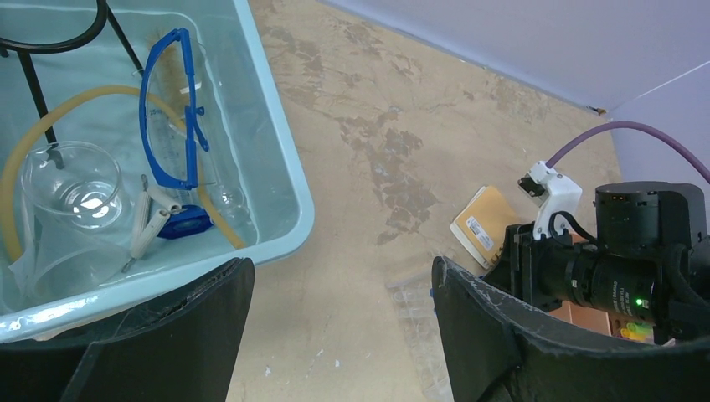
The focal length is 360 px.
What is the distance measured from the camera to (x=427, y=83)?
0.554 meters

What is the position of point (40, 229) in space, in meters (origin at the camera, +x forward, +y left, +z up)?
(0.289, 0.260, -0.020)

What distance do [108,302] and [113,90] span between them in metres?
0.214

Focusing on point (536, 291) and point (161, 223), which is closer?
point (161, 223)

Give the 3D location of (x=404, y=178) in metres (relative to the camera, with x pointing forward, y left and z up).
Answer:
(0.480, -0.059, 0.034)

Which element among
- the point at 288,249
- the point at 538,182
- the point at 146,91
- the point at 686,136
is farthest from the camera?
the point at 686,136

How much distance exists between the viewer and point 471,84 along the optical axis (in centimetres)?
60.3

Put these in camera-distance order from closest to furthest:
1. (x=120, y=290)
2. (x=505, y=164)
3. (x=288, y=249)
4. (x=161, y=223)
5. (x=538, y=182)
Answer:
(x=120, y=290)
(x=288, y=249)
(x=161, y=223)
(x=538, y=182)
(x=505, y=164)

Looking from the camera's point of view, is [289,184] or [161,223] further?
[161,223]

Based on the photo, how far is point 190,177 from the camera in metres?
0.295

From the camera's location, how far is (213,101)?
0.360m

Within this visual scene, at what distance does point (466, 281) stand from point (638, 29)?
71.0 centimetres

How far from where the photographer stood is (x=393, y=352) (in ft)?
1.318

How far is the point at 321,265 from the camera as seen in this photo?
1.292 ft

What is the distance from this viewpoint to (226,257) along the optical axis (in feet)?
0.704

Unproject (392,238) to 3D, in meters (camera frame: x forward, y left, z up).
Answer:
(0.445, -0.039, -0.042)

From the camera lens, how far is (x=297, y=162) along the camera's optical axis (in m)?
0.254

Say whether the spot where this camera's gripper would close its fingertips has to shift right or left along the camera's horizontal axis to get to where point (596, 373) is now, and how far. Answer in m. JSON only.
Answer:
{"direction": "right", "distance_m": 0.039}

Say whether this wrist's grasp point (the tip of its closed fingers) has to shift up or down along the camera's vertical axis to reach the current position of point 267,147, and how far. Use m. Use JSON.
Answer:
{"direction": "up", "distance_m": 0.068}

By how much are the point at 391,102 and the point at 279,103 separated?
0.277 meters

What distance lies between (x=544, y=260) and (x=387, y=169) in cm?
21.2

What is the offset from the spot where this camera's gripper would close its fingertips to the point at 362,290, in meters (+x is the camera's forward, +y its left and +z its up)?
(0.259, -0.010, -0.072)

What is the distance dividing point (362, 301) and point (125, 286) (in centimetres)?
25.9

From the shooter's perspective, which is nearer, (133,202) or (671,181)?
(133,202)

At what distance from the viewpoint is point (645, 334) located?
0.500 meters

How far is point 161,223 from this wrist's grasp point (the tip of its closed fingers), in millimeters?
204

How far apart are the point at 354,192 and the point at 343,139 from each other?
0.070 m
